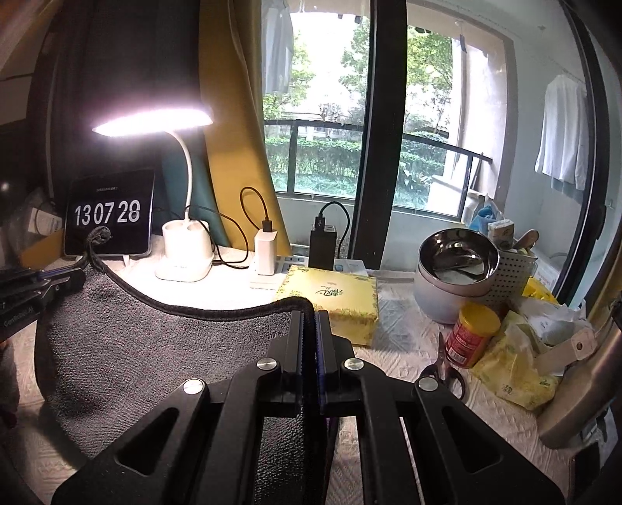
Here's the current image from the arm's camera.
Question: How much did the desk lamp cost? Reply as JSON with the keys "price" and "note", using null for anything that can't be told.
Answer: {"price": null, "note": "The photo doesn't show what the lamp cost."}

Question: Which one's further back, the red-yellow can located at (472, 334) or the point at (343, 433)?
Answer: the red-yellow can located at (472, 334)

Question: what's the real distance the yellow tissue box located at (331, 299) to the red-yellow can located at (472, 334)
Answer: 17.1 centimetres

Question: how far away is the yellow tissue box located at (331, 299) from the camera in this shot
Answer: 26.7 centimetres

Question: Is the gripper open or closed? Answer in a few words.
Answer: It looks closed.

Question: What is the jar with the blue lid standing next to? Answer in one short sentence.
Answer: The jar's lid is yellow, not blue, and it stands next to the scissors.

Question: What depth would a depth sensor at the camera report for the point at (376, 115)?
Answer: 39.5 centimetres

